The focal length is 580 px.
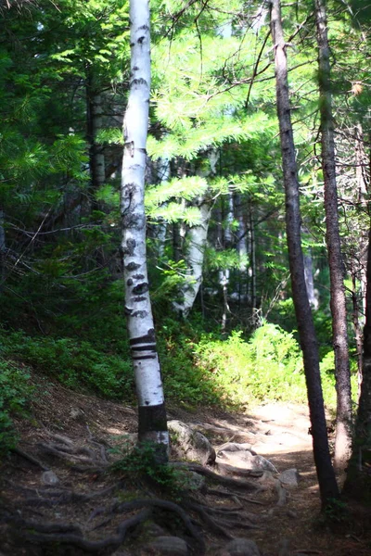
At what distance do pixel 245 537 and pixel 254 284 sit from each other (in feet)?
42.7

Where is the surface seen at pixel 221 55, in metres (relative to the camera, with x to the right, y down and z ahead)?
(0.82, -5.10, 13.16)

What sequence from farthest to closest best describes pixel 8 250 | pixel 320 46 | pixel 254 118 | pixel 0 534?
pixel 254 118 → pixel 8 250 → pixel 320 46 → pixel 0 534

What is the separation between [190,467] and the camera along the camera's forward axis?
752 centimetres

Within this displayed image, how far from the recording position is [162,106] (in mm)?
10758

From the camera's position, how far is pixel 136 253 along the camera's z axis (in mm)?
6562

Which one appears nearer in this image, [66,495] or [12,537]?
[12,537]

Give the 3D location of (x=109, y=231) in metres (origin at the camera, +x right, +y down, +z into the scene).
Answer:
(-1.85, -1.15, 14.11)

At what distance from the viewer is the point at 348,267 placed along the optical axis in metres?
11.3

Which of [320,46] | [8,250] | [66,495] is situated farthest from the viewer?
[8,250]

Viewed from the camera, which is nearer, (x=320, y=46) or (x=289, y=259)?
(x=289, y=259)

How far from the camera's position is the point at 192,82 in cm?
1230

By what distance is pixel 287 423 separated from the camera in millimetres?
13289

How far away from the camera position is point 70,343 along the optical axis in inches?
470

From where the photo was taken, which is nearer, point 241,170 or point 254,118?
point 254,118

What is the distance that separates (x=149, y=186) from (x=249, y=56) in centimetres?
369

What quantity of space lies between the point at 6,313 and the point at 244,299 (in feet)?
37.9

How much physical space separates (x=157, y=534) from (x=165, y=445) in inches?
43.1

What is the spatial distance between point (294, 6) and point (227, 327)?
467 inches

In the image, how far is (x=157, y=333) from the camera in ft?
50.4

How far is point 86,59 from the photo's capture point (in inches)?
486

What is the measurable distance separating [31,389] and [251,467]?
369cm

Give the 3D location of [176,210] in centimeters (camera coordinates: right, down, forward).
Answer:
(-19, -145, 1241)
